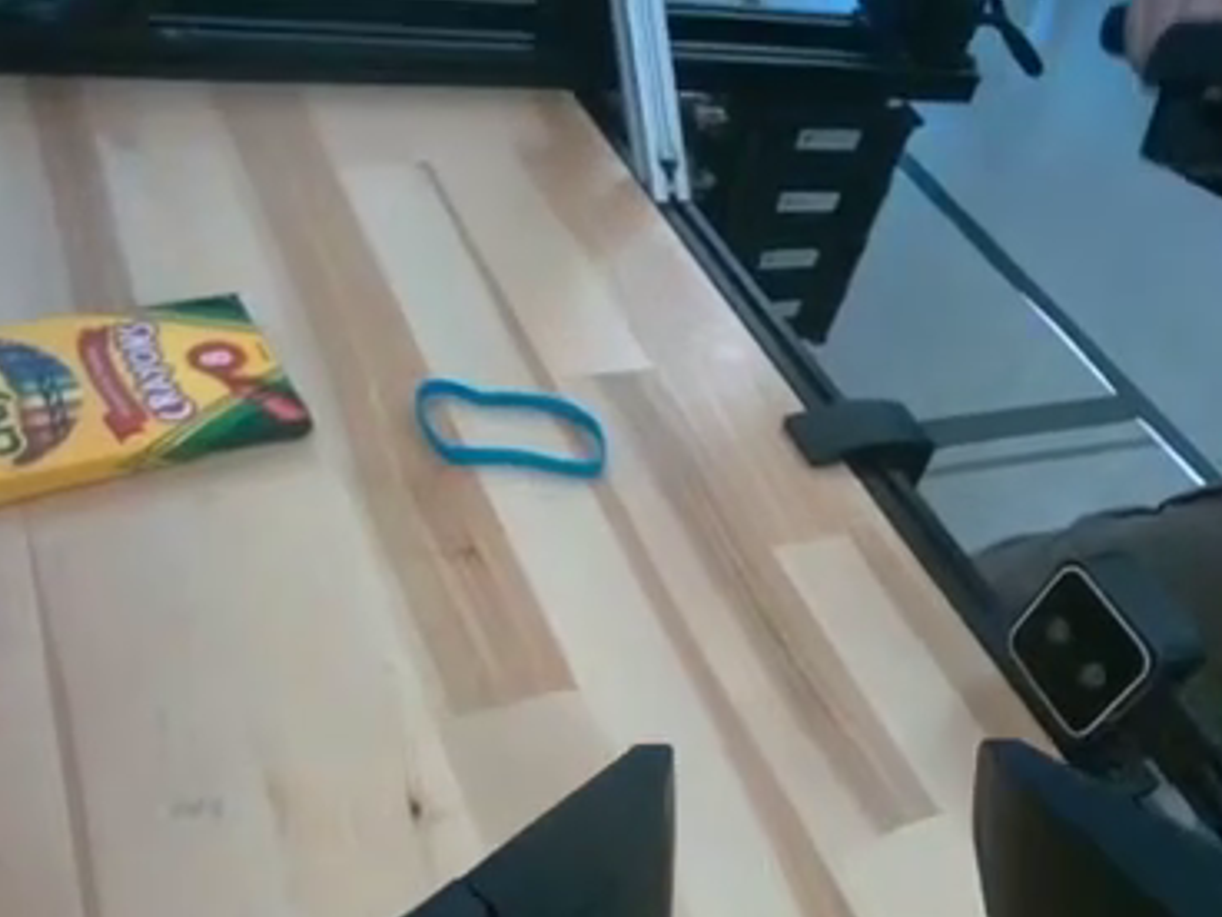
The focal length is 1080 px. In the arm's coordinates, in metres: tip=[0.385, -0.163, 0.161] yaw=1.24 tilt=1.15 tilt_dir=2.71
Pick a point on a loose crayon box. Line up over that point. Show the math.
Loose crayon box: at (91, 390)
Where the gripper would land: below the image
Error right in the image ≈ -0.189 m
Error up in the image ≈ 0.220 m
Image right, in the arm's axes = (cos(yaw), sin(yaw)) = (cos(1.24), sin(1.24)) = (0.325, 0.946)
Image up, in the arm's axes = (-sin(yaw), cos(yaw)) = (-0.946, 0.325)
Move = error right × image right + error up × image up = -0.189 × (0.325, 0.946) + 0.220 × (-0.946, 0.325) = (-0.270, -0.107) m
Goal = tip + move = (0.385, -0.163) + (-0.270, -0.107) = (0.115, -0.270) m
Length of the move = √((-0.270)² + (-0.107)²) = 0.290 m
Lined up already (within 0.02 m)? 0.290 ≥ 0.02, so no
